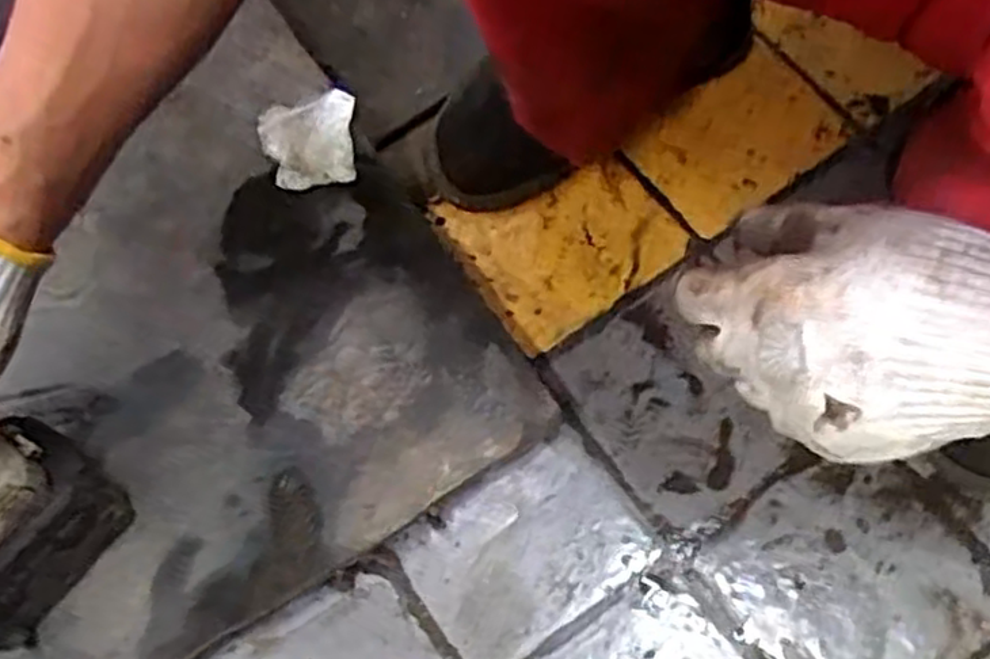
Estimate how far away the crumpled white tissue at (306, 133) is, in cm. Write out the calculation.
Edges: (331, 88), (331, 185)
Real size ≈ 7.2 cm
Apparent size = 185 - 88 = 97 px
Focal length ≈ 840 px
Distance from the camera = focal length · real size / apparent size = 840 · 7.2 / 97 = 62.4 cm
